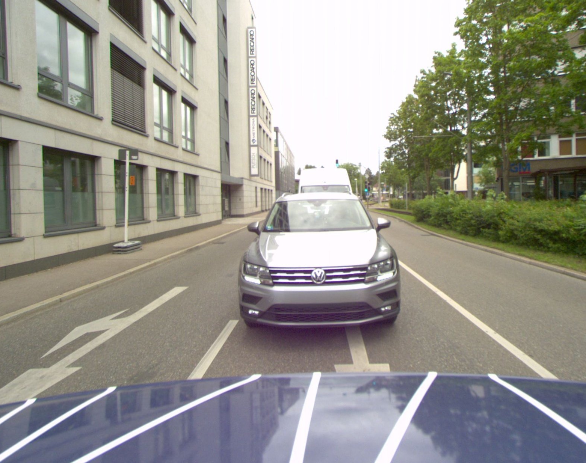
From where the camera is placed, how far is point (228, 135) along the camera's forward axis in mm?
28310

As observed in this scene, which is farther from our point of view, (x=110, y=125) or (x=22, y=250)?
(x=110, y=125)

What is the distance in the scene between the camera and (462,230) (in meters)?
12.7

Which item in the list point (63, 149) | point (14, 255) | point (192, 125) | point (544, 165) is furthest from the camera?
point (544, 165)

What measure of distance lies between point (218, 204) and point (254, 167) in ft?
35.1

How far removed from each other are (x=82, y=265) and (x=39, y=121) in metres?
3.63

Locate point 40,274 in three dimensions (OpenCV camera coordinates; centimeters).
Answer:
(-547, 89, 802)

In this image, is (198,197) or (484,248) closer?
(484,248)

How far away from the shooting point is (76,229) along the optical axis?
9.41 meters

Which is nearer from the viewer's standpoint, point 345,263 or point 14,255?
point 345,263

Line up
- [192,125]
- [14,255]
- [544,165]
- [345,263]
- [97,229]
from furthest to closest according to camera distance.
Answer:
[544,165], [192,125], [97,229], [14,255], [345,263]

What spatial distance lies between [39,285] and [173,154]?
8.58m

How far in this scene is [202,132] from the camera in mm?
18305

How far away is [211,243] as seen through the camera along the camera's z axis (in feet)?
44.5

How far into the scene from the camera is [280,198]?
5661cm

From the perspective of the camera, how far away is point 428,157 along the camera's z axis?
106 ft

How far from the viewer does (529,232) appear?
325 inches

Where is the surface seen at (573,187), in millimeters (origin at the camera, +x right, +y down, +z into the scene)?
(22680, -3493, 25720)

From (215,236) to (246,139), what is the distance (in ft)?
52.0

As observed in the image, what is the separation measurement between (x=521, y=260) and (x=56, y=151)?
1156 cm

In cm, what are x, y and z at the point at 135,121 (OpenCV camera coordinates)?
(-540, -386, 1200)

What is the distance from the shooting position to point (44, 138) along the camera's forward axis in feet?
26.1

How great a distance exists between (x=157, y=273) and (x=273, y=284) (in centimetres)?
613
